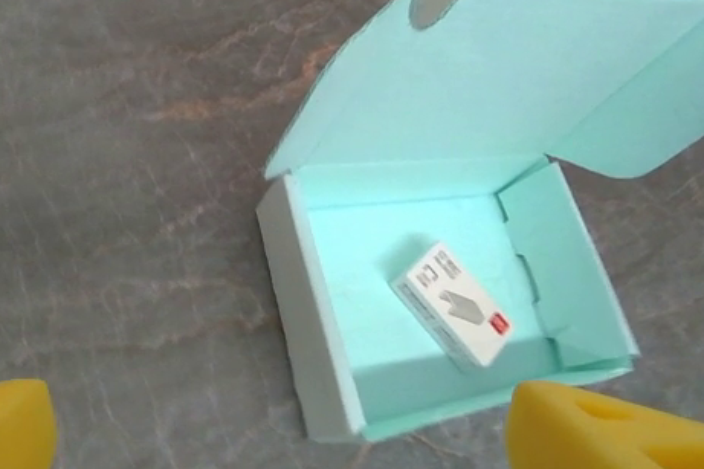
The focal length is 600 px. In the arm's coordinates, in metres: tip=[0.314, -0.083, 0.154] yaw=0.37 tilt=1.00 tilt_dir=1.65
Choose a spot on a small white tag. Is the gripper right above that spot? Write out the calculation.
Small white tag: pixel (452, 304)
Where the gripper would land: (117, 461)
Offset right in the picture ≈ 0.140 m
Offset up in the picture ≈ 0.067 m
Picture right, in the arm's axes = (cos(yaw), sin(yaw)) = (cos(0.37), sin(0.37)) = (0.932, 0.362)
Picture up, in the arm's axes = (-sin(yaw), cos(yaw)) = (-0.362, 0.932)
Move = offset right × picture right + offset up × picture up = 0.140 × (0.932, 0.362) + 0.067 × (-0.362, 0.932) = (0.106, 0.113) m
Goal = tip + move = (0.314, -0.083) + (0.106, 0.113) = (0.420, 0.030) m
Length of the move = √(0.106² + 0.113²) = 0.155 m
Lined up (within 0.02 m)? 0.155 ≥ 0.02, so no
